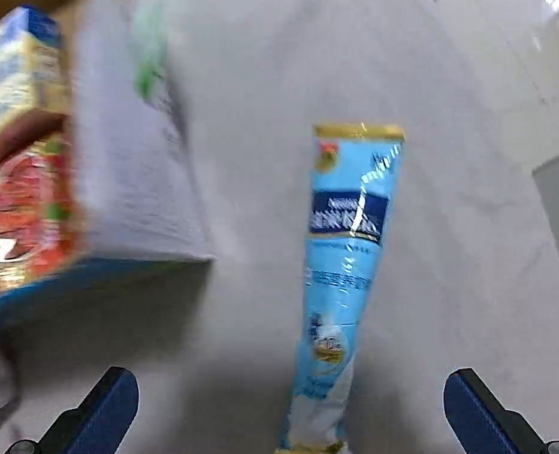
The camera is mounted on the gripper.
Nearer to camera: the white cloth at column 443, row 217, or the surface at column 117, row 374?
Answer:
the surface at column 117, row 374
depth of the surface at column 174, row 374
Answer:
7.3 in
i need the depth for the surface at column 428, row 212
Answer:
6.8 in
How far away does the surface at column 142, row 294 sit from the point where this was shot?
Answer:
7.7 in
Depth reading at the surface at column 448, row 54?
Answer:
7.3 in
